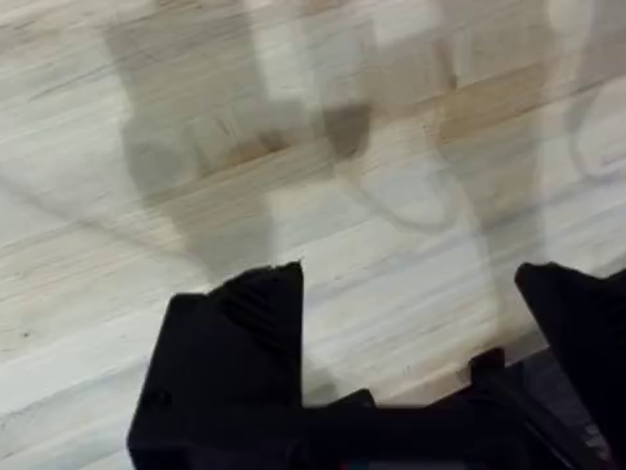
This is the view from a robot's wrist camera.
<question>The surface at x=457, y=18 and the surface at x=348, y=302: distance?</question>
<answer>Close to 274 millimetres.</answer>
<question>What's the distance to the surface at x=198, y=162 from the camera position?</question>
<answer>Looks like 377 millimetres.</answer>
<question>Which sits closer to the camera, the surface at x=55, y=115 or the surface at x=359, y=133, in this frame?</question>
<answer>The surface at x=55, y=115, I think.</answer>
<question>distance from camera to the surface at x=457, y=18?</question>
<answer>Somewhere near 404 millimetres.</answer>
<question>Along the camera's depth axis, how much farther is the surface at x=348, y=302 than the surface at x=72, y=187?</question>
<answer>That's about 125 millimetres.</answer>
